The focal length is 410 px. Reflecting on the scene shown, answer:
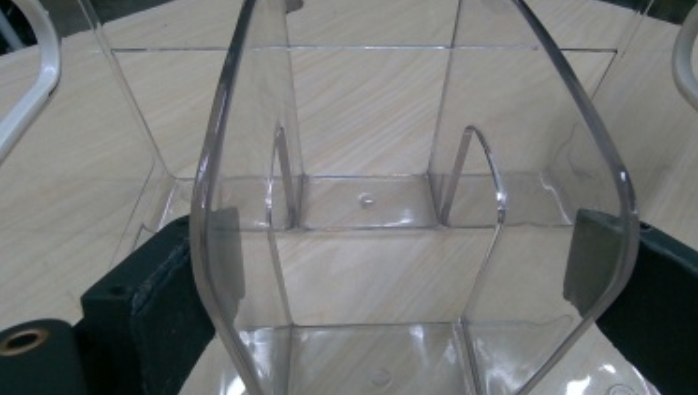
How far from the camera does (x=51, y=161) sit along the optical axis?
26.7 cm

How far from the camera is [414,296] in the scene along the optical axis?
197 millimetres

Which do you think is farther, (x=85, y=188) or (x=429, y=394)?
(x=85, y=188)

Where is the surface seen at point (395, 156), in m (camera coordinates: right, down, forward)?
(0.031, -0.027, 0.265)

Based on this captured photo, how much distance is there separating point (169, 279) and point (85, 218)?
20.5cm

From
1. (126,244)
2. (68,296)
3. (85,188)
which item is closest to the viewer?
(68,296)

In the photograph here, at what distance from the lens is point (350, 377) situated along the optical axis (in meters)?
0.173

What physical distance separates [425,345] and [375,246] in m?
0.059

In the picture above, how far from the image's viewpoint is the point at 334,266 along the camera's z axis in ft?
0.688

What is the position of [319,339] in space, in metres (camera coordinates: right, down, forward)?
(-0.013, 0.065, 0.184)

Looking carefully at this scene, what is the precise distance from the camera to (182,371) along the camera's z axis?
0.073 meters

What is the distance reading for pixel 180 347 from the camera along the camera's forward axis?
0.072 metres

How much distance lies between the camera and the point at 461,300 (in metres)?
0.195

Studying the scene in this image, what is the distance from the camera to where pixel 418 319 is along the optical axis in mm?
189

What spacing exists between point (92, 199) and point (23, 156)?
0.071 metres

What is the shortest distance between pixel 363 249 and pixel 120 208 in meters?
0.143

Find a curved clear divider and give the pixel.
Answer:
[410, 208]

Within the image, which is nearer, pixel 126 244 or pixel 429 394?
pixel 429 394
